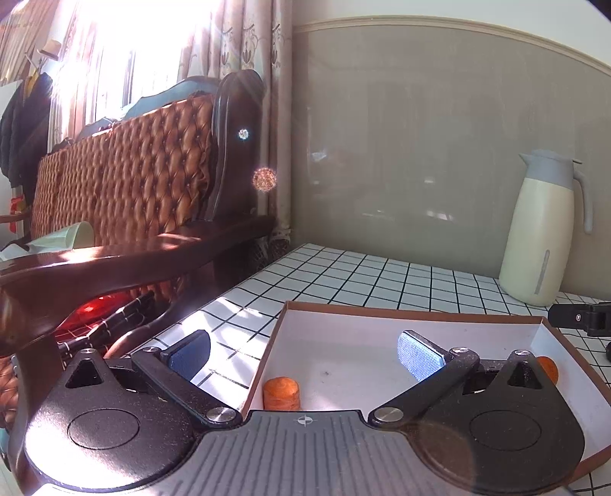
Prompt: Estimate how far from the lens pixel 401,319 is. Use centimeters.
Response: 28.7 cm or so.

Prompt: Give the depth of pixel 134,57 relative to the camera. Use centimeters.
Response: I'd estimate 91.7 cm.

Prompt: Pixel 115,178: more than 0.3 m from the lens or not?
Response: yes

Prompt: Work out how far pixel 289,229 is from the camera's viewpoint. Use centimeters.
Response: Estimated at 68.2 cm.

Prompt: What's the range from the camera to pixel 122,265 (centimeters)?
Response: The depth is 29.6 cm.

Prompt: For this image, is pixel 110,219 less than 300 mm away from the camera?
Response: no

